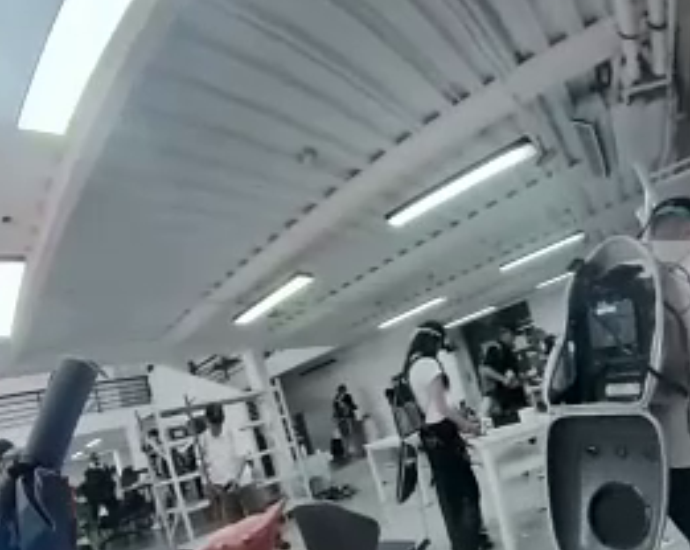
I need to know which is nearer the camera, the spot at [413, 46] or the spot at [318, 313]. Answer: The spot at [413, 46]
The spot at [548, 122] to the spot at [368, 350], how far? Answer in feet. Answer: 9 feet
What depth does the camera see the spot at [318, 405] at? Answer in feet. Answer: 14 feet
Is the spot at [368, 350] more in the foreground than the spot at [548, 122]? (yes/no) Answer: No
